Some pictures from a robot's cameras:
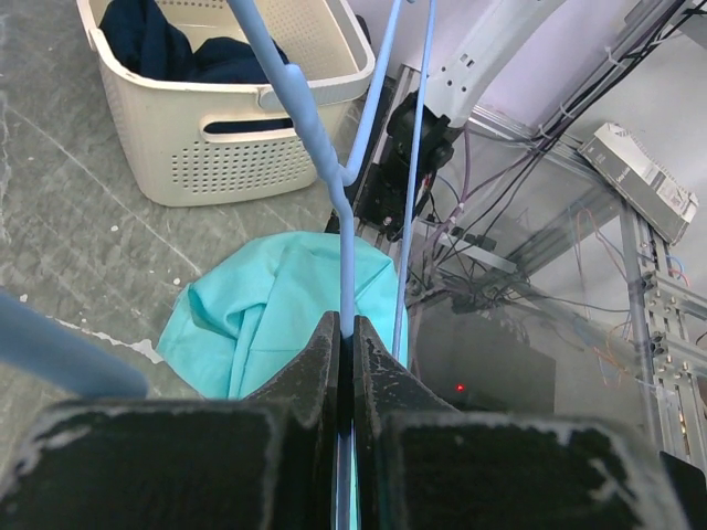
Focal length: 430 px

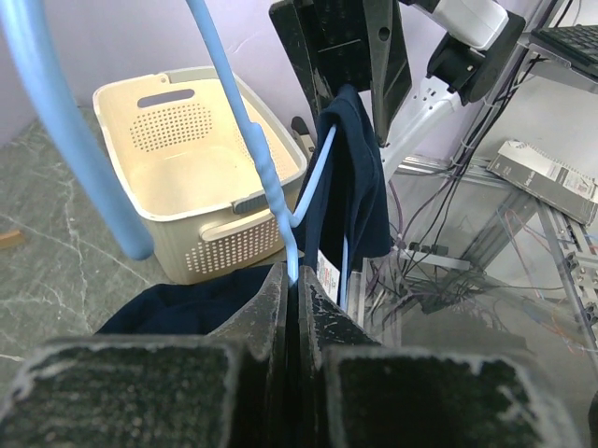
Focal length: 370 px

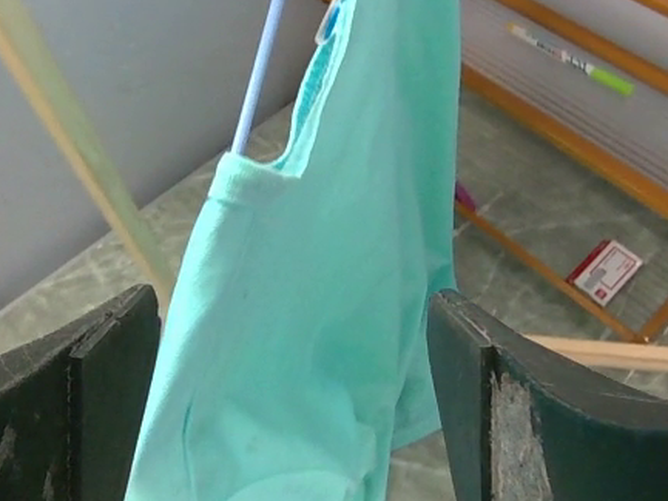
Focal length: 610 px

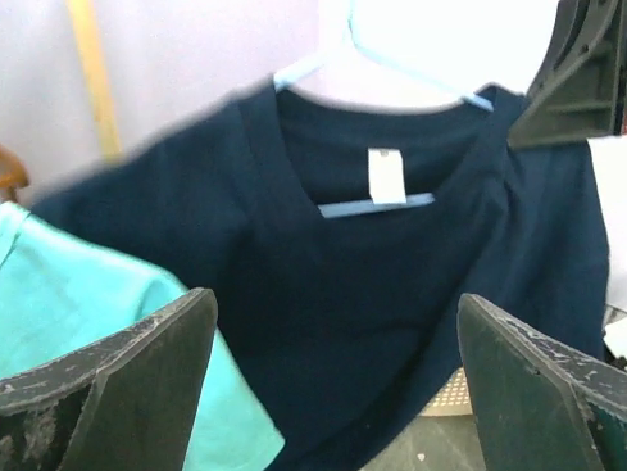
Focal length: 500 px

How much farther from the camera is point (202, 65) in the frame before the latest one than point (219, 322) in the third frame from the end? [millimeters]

134mm

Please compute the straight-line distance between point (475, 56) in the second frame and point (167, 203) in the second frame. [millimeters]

593mm

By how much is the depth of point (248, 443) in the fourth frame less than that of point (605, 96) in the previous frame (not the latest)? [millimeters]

257mm

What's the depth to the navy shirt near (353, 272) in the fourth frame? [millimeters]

376mm

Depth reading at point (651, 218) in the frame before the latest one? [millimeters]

682mm

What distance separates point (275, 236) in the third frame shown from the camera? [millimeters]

231mm

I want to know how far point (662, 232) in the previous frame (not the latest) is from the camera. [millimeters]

673mm

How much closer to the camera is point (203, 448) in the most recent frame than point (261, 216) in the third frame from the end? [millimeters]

178mm

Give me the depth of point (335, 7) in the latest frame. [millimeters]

1018mm

